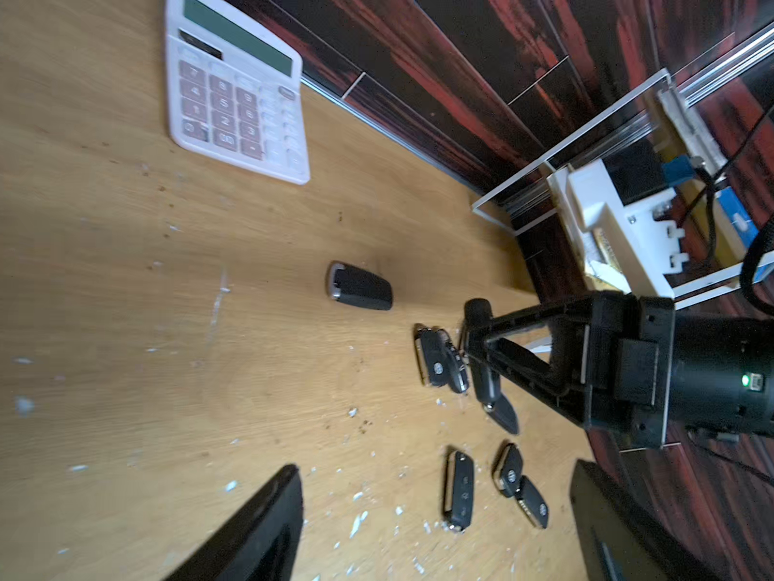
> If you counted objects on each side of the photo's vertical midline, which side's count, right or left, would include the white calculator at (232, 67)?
left
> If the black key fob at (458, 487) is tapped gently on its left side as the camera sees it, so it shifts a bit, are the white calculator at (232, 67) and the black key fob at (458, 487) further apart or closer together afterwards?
further apart
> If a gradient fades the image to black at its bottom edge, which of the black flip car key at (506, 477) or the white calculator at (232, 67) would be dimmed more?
the black flip car key
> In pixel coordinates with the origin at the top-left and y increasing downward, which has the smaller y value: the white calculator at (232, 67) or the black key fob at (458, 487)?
the white calculator
